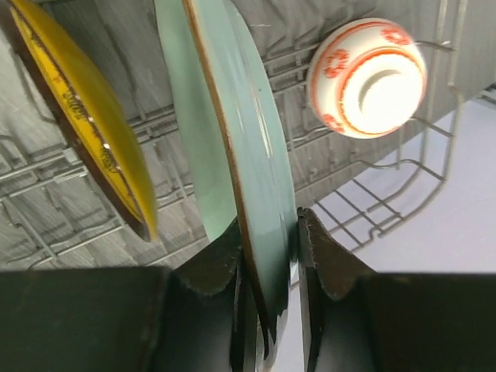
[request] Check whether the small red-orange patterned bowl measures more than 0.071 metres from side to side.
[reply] yes
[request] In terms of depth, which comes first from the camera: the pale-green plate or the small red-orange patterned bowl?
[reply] pale-green plate
